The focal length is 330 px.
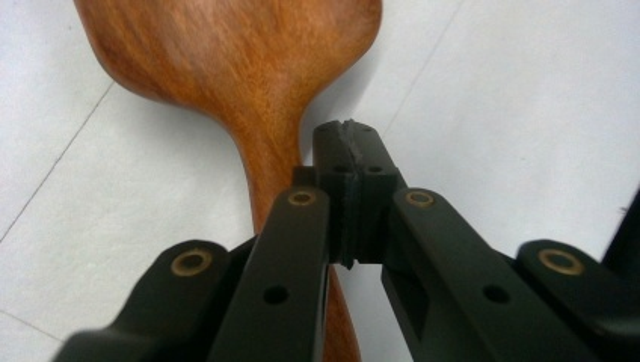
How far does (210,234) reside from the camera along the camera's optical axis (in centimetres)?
11.8

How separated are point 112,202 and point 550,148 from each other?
173 mm

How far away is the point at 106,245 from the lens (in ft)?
0.37

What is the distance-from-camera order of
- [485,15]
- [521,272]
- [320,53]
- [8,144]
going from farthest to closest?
[485,15] > [8,144] > [320,53] > [521,272]

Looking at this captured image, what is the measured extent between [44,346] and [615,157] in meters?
0.23

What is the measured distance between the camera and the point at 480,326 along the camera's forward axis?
47 millimetres

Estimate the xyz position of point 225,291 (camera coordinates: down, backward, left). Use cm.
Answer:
(2.1, -6.1, 1.8)

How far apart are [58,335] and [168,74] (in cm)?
9.8

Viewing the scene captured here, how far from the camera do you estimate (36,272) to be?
110 millimetres

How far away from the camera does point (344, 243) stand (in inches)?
3.47

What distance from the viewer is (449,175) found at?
0.13m

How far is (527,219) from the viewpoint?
13.5 centimetres

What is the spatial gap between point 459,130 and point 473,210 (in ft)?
0.11

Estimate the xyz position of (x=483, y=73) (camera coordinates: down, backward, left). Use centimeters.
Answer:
(-4.4, -13.4, -6.7)

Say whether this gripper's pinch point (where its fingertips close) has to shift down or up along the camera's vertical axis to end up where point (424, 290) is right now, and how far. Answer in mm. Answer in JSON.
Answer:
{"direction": "down", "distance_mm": 28}

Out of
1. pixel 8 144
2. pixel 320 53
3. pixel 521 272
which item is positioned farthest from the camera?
pixel 8 144

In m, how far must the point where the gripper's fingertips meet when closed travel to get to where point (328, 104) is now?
0.03

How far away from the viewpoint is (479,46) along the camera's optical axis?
0.13m

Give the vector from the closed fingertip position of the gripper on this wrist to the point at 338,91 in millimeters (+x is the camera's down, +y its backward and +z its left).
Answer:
(-30, -17, -2)

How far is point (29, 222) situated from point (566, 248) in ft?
0.51

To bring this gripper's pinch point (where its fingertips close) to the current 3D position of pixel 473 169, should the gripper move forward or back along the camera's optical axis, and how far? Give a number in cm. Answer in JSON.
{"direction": "forward", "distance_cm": 2.5}

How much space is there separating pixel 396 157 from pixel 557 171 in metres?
0.07

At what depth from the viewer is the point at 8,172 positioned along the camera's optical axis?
0.11m

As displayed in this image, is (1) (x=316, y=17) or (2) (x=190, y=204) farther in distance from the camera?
(2) (x=190, y=204)

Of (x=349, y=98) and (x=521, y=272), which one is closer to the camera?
(x=521, y=272)

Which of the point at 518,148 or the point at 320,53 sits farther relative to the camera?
the point at 518,148

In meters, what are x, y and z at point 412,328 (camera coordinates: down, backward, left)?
(0.032, -0.072, -0.020)
